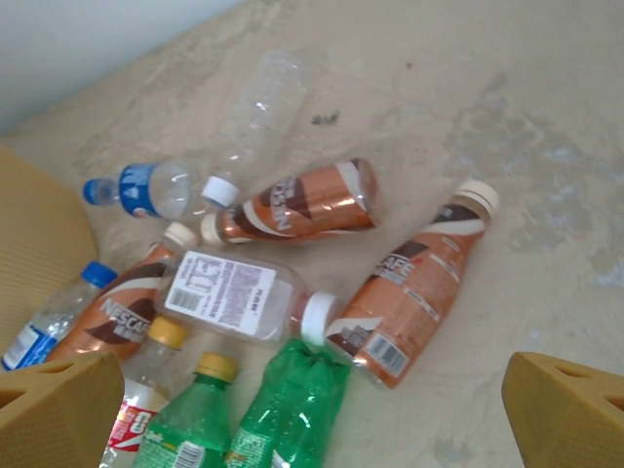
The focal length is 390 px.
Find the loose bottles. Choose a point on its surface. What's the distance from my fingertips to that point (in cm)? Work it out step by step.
Where the fingertips would meet: pixel (312, 370), depth ≈ 9.4 cm
Loose bottles: pixel (293, 209), depth ≈ 29.9 cm
Ahead = object depth − fingertip depth = 29.9 − 9.4 = 20.5 cm
Right of the fingertips ≈ -1.3 cm
Down from the fingertips ≈ -5.1 cm
Distance = √(ahead² + right² + down²) = √(20.5² + (-1.3)² + (-5.1)²) = 21.2 cm
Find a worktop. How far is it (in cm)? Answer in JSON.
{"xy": [546, 128], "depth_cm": 31.6}
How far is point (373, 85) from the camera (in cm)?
39.5
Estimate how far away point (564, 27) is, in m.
0.347
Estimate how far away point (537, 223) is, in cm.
28.9
